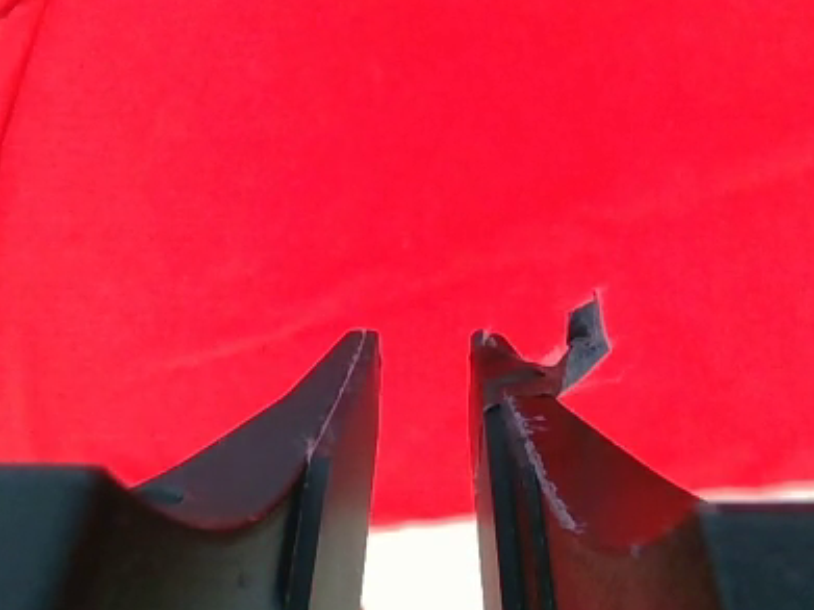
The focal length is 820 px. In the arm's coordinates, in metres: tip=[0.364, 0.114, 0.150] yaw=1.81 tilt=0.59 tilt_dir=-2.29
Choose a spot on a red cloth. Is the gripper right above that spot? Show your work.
Red cloth: at (190, 63)
Going straight down, the gripper lands at: (577, 153)
Gap right in the picture ≈ -0.144 m
Gap up in the picture ≈ 0.020 m
Picture right, in the arm's axes = (cos(yaw), sin(yaw)) = (cos(1.81), sin(1.81)) = (-0.237, 0.972)
Picture up, in the arm's axes = (-sin(yaw), cos(yaw)) = (-0.972, -0.237)
Move = gap right · picture right + gap up · picture up = -0.144 · (-0.237, 0.972) + 0.020 · (-0.972, -0.237) = (0.015, -0.145) m
New position = tip + move = (0.364, 0.114) + (0.015, -0.145) = (0.379, -0.031) m
Distance to move = √(0.015² + (-0.145)²) = 0.146 m
Lined up (within 0.02 m)? 0.146 ≥ 0.02, so no
